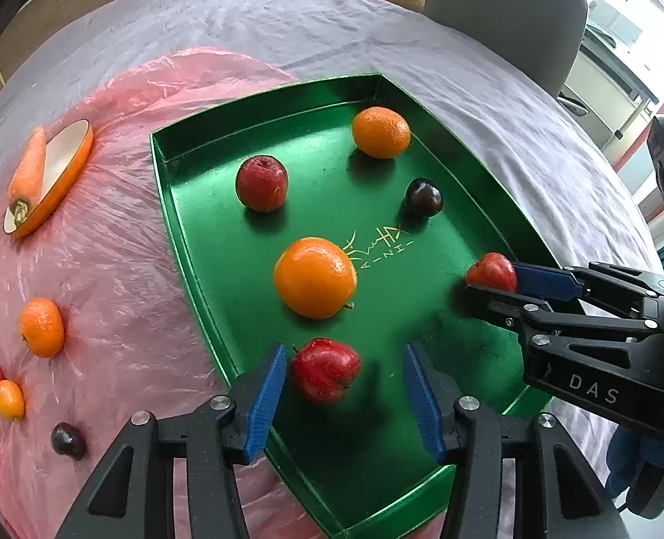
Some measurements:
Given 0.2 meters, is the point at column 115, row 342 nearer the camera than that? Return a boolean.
True
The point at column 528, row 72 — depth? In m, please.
0.362 meters.
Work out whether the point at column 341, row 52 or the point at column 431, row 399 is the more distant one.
The point at column 341, row 52.
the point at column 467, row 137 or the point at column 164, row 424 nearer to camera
The point at column 164, row 424.
